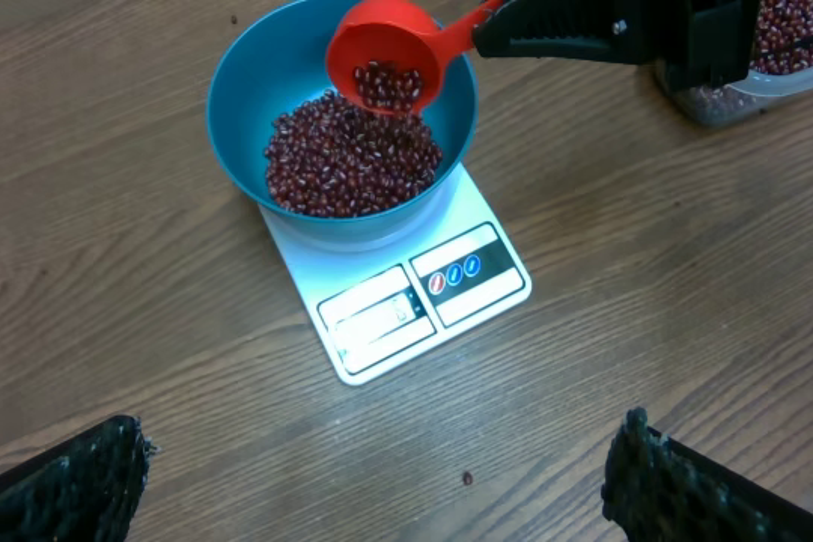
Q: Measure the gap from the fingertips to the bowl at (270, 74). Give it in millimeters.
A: roughly 317 millimeters
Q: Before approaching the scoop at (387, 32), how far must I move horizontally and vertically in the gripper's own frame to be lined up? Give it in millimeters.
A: It's 2 millimeters right and 73 millimeters up.
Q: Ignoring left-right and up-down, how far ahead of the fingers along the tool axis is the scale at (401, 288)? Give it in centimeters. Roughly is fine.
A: Approximately 24 centimeters.
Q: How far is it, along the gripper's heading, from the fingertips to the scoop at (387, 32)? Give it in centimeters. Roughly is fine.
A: Still 20 centimeters.
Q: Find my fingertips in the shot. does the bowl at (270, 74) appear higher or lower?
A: The bowl at (270, 74) is higher in the shot.
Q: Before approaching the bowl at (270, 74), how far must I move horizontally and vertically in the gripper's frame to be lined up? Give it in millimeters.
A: It's 81 millimeters left and 46 millimeters up.
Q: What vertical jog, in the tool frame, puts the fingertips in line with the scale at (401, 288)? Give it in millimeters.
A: Shift 91 millimeters down.
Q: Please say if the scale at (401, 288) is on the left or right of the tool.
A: Hmm, right.
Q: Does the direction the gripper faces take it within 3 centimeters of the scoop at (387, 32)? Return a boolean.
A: False
